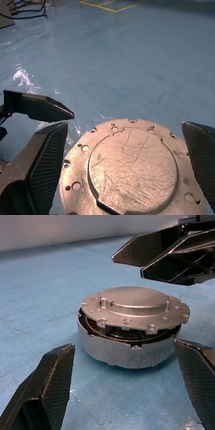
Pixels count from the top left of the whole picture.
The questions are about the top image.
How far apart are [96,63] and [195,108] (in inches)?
7.50

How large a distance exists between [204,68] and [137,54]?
0.118 m

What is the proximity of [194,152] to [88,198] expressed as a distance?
0.201 ft

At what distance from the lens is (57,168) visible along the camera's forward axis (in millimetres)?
82

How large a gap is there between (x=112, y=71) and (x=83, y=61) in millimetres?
72

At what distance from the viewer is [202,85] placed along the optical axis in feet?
0.792

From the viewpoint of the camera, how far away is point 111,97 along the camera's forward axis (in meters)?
0.251

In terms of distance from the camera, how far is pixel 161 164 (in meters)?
0.096

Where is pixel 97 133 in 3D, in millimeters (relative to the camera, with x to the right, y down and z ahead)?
(-6, 17, 111)

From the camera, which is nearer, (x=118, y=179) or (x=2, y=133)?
(x=118, y=179)

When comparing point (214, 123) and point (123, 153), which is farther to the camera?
point (214, 123)

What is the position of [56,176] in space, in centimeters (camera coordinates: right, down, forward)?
(-2.4, 3.2, 8.1)

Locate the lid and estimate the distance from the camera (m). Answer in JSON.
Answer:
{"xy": [131, 168], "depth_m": 0.095}

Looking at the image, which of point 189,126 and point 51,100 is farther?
point 51,100

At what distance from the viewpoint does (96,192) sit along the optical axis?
3.84 inches

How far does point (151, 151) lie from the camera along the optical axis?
0.336ft

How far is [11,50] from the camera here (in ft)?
1.407

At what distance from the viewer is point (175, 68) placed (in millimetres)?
282
